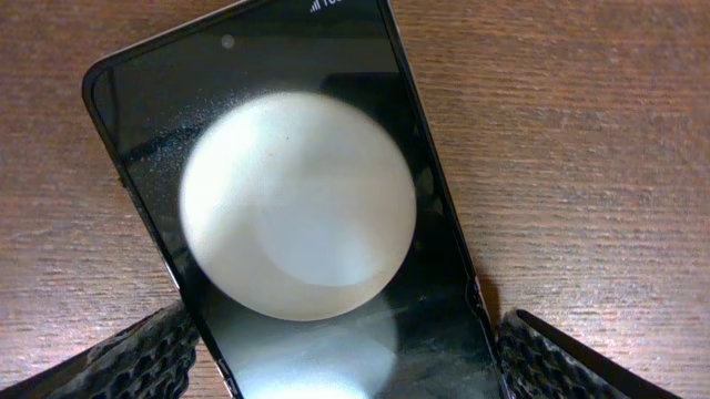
**Question:** Give me the fingertip distance to the phone at (403,347). [centimetres]
**Answer:** 1.4 cm.

